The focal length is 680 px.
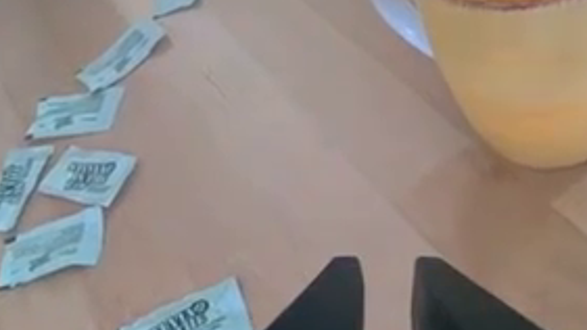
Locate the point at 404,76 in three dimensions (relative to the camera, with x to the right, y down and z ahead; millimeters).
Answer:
(56, -45, 346)

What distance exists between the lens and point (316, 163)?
330 millimetres

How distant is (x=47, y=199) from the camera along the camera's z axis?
38.4cm

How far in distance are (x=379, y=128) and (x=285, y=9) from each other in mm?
124

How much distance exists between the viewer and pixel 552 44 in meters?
0.212

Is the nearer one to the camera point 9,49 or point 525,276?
point 525,276

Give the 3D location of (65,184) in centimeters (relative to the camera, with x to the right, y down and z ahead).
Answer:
(-12.7, 1.1, 38.5)

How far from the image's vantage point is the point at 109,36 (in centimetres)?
46.6

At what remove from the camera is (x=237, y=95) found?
383 millimetres

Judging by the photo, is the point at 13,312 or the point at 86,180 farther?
the point at 86,180

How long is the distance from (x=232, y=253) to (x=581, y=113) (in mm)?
161

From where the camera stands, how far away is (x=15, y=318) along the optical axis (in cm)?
33.6

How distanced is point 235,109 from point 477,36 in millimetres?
182

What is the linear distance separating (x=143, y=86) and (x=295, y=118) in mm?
113

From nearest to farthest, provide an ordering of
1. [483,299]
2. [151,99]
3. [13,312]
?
[483,299], [13,312], [151,99]

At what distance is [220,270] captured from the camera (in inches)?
12.21

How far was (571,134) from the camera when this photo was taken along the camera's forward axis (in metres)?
0.256

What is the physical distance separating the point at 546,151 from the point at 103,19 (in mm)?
330

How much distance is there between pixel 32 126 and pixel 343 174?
21.9cm

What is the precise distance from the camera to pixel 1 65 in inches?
19.37

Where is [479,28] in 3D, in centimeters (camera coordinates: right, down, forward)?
(5.9, -4.3, 21.6)

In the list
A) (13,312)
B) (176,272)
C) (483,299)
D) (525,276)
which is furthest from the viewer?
(13,312)

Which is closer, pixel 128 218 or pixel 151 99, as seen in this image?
pixel 128 218
